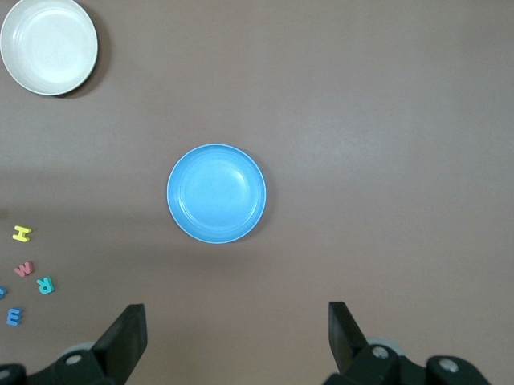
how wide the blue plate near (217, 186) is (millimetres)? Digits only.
195
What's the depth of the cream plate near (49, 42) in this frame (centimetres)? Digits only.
63.0
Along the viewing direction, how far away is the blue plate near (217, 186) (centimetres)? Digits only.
63.4
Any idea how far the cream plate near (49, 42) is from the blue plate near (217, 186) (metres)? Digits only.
0.454
